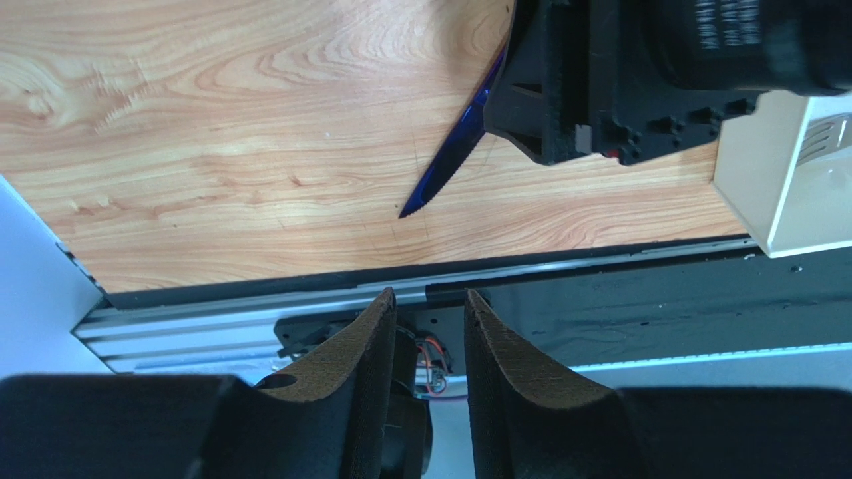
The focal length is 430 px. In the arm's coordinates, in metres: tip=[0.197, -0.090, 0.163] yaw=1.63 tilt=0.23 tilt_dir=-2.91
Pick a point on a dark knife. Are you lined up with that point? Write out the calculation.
Dark knife: pixel (466, 135)
Where the gripper would land: (442, 121)
Gap right in the image ~ 0.016 m
Gap up in the image ~ -0.008 m
Image right, in the arm's axes = (cos(yaw), sin(yaw)) = (cos(1.63), sin(1.63)) = (-0.059, 0.998)
Image up, in the arm's axes = (-sin(yaw), cos(yaw)) = (-0.998, -0.059)
Move = gap right * image right + gap up * image up = 0.016 * (-0.059, 0.998) + (-0.008) * (-0.998, -0.059) = (0.007, 0.016) m
New position = tip + move = (0.197, -0.090) + (0.007, 0.016) = (0.204, -0.074) m
Distance to move = sqrt(0.007**2 + 0.016**2) = 0.017 m
Lined up (within 0.02 m)? 0.017 < 0.02, so yes
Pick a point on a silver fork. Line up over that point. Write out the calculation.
Silver fork: pixel (827, 135)
Where the gripper would land: (442, 121)
Gap right in the image ~ 0.239 m
Gap up in the image ~ 0.001 m
Image right, in the arm's axes = (cos(yaw), sin(yaw)) = (cos(1.63), sin(1.63)) = (-0.059, 0.998)
Image up, in the arm's axes = (-sin(yaw), cos(yaw)) = (-0.998, -0.059)
Move = gap right * image right + gap up * image up = 0.239 * (-0.059, 0.998) + 0.001 * (-0.998, -0.059) = (-0.015, 0.238) m
New position = tip + move = (0.197, -0.090) + (-0.015, 0.238) = (0.182, 0.148) m
Distance to move = sqrt((-0.015)**2 + 0.238**2) = 0.238 m
Lined up before the move (within 0.02 m)? 0.238 >= 0.02, so no
